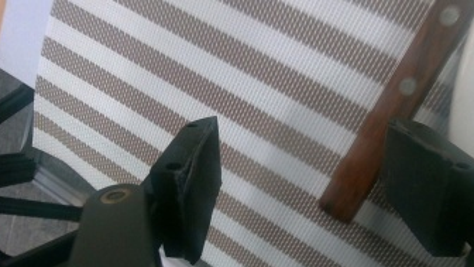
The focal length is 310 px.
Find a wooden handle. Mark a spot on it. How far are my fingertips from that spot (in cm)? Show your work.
Where the fingertips would meet: at (295, 156), depth ≈ 10.8 cm
Wooden handle: at (440, 31), depth ≈ 11.6 cm
Forward = object depth − fingertip depth = 11.6 − 10.8 = 0.8 cm
Right of the fingertips ≈ 5.6 cm
Down from the fingertips ≈ -4.8 cm
Straight-line distance = √(forward² + right² + down²) = √(0.8² + 5.6² + (-4.8)²) = 7.4 cm
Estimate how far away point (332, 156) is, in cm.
13.6
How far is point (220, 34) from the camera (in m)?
0.140
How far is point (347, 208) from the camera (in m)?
0.133
